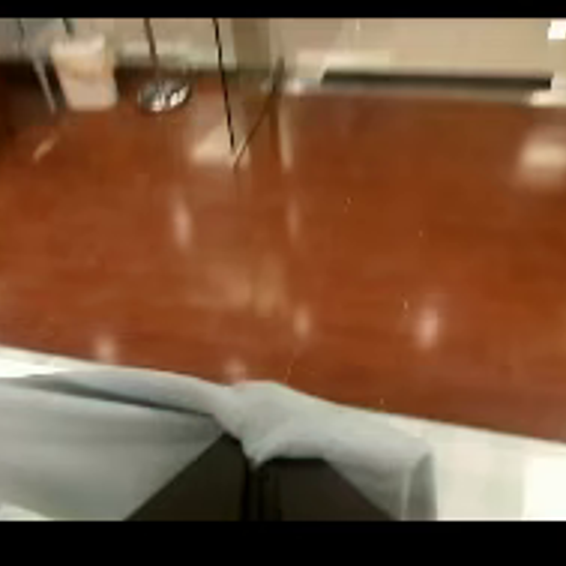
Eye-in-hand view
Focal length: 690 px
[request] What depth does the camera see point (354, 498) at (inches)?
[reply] 5.5 inches
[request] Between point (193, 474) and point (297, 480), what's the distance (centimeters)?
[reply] 2.3 centimeters
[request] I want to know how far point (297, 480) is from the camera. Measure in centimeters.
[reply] 15.0 centimeters
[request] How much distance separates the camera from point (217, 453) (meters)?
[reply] 0.162 meters
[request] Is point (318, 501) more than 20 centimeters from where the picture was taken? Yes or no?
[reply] no
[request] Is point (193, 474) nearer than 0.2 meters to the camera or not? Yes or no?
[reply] yes
